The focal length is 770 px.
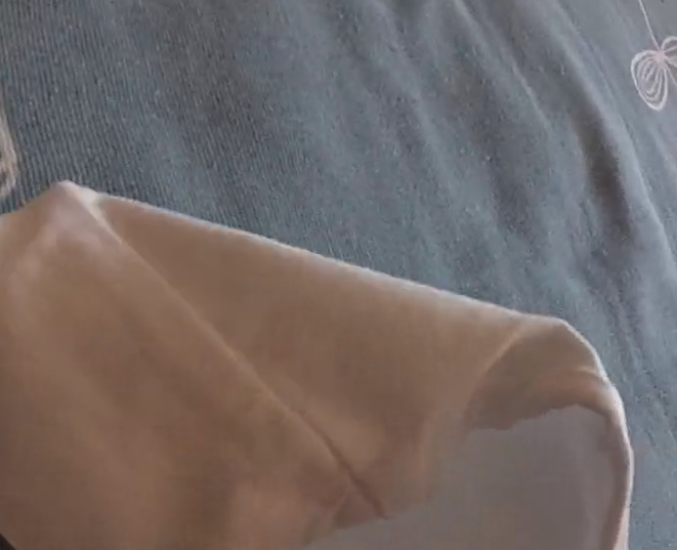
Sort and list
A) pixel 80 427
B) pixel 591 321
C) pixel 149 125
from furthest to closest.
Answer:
pixel 591 321 > pixel 149 125 > pixel 80 427

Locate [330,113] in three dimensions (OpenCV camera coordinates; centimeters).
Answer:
(-0.3, -4.7, 22.2)

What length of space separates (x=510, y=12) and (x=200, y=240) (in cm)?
23.9

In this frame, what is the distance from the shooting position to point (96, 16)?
186 millimetres

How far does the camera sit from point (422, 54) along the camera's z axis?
26.3 cm

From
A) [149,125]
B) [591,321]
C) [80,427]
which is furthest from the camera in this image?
[591,321]

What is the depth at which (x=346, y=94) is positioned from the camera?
0.757 feet

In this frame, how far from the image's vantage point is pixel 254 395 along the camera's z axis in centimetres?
11.9

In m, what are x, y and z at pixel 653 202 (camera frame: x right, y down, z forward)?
(0.143, -0.037, 0.334)

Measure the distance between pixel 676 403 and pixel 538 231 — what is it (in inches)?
3.53

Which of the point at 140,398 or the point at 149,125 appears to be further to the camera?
the point at 149,125

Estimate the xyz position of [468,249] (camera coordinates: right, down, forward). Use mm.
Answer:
(40, -8, 237)

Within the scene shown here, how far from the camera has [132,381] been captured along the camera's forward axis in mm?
118

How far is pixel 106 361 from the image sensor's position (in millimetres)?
119

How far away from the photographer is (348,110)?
9.01 inches

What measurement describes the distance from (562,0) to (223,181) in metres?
0.248

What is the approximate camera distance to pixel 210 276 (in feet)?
0.418

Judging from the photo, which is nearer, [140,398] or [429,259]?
[140,398]

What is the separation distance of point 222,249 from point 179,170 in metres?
0.062

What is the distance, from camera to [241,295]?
0.126 m

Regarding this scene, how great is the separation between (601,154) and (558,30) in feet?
0.235

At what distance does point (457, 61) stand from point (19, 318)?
0.202 metres

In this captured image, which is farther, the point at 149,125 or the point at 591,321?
the point at 591,321
